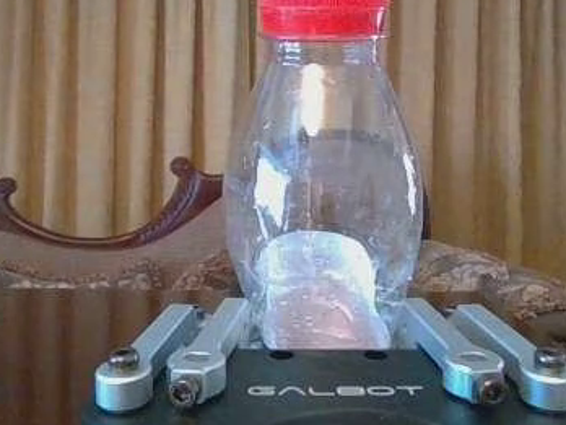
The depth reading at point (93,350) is 0.63 metres.
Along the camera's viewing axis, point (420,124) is 2.58 metres out.
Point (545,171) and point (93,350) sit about 2.51 metres from each other.
